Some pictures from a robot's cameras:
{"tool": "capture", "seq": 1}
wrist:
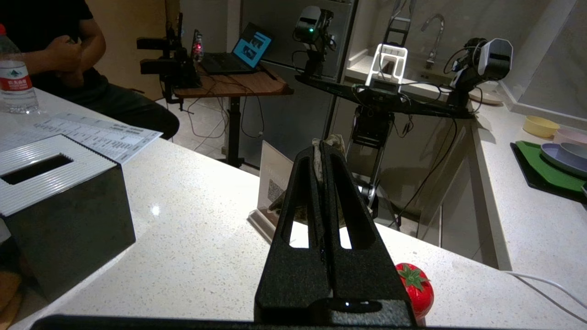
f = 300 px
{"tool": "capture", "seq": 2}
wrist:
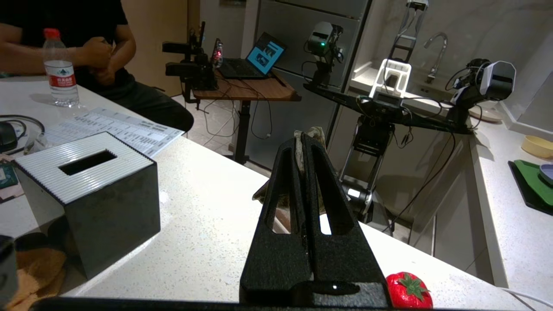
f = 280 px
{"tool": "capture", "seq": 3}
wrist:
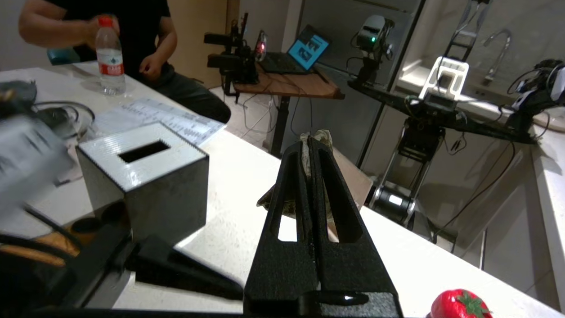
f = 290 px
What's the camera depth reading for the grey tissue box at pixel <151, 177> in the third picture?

39.6 centimeters.

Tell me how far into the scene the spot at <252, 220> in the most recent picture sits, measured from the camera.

55.9 centimeters.

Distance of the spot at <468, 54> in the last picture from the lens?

122.1 centimeters.

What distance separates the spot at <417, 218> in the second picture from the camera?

160.4 centimeters.

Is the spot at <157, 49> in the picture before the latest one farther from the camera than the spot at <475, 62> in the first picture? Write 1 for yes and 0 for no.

1

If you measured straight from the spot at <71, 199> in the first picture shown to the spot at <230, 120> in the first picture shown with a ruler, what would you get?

117.2 centimeters.

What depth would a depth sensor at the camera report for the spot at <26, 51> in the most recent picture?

185.4 centimeters.

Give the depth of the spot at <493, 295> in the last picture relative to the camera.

50.3 centimeters.

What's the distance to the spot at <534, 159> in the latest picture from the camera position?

104.7 centimeters.

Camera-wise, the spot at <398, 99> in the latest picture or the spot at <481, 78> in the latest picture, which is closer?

The spot at <398, 99> in the latest picture.

